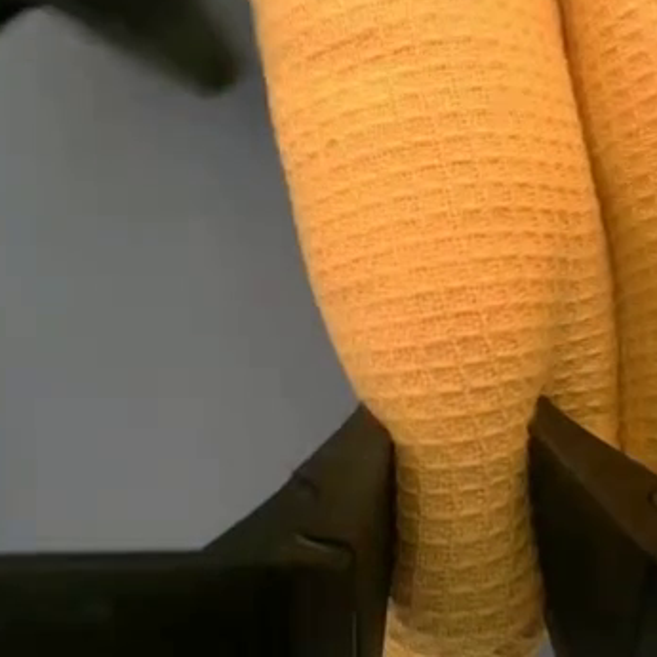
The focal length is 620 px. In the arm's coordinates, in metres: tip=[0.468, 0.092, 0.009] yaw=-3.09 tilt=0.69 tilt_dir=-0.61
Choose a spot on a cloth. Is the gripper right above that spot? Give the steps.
Cloth: at (650, 174)
Where the gripper would land: (478, 418)
Offset right in the image ≈ 0.031 m
Offset up in the image ≈ 0.041 m
Image right, in the arm's axes = (cos(yaw), sin(yaw)) = (cos(-3.09), sin(-3.09)) = (-0.999, -0.052)
Image up, in the arm's axes = (-sin(yaw), cos(yaw)) = (0.052, -0.999)
Move = offset right × image right + offset up × image up = 0.031 × (-0.999, -0.052) + 0.041 × (0.052, -0.999) = (-0.029, -0.043) m
Goal = tip + move = (0.468, 0.092) + (-0.029, -0.043) = (0.439, 0.049) m
Distance to move = √((-0.029)² + (-0.043)²) = 0.052 m
Lined up (within 0.02 m)? 0.052 ≥ 0.02, so no
